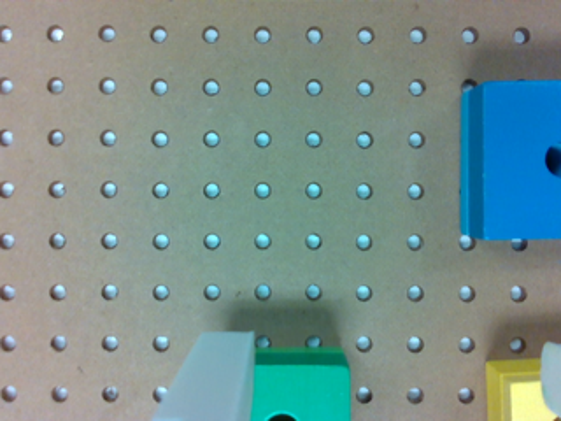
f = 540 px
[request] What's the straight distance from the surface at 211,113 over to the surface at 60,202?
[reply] Approx. 3.3 inches.
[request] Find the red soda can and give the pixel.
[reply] Not in the image.
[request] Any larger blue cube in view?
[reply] Yes.
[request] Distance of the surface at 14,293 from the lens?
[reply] Approx. 10.3 inches.
